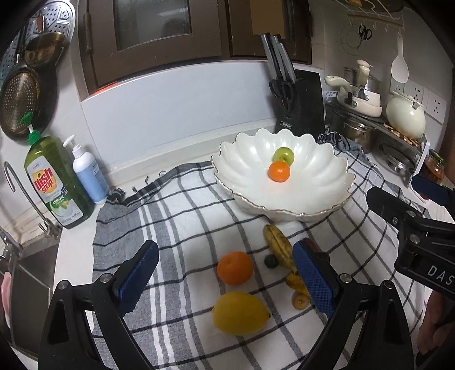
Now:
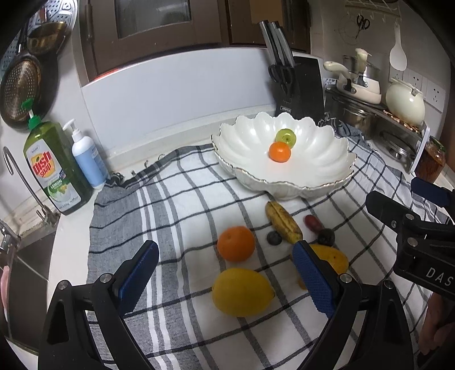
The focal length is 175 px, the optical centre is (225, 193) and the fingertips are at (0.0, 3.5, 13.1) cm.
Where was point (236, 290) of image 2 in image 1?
[235, 311]
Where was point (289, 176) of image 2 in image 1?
[288, 199]
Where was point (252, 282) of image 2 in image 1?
[249, 304]
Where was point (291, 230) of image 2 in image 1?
[287, 256]
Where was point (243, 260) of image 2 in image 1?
[242, 283]
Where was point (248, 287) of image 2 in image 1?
[246, 309]
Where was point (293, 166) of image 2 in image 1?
[292, 186]
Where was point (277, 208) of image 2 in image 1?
[275, 232]
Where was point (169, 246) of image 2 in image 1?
[171, 267]
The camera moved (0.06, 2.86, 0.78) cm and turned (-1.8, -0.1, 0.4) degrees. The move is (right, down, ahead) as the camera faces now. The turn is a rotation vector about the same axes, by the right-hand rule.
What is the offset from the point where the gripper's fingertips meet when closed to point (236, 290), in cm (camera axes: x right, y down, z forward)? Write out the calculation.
In image 1: (235, 311)
Lens distortion: too large to triangulate
Estimated depth ≈ 14.5 cm
Right of the camera ≈ 1.0 cm
Down from the camera ≈ 9.0 cm
Offset = (right, down, depth) − fingertips = (1.0, 9.0, 14.5) − (0.0, 3.5, 13.1) = (1.0, 5.5, 1.4) cm
If I closed now, would that point be between the fingertips? no
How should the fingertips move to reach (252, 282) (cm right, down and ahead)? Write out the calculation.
In image 1: (249, 304)
Lens distortion: too large to triangulate
Estimated depth ≈ 15.1 cm
Right of the camera ≈ 2.6 cm
Down from the camera ≈ 8.5 cm
Offset = (right, down, depth) − fingertips = (2.6, 8.5, 15.1) − (0.0, 3.5, 13.1) = (2.6, 5.0, 2.0) cm
If I closed now, would that point be between the fingertips? no
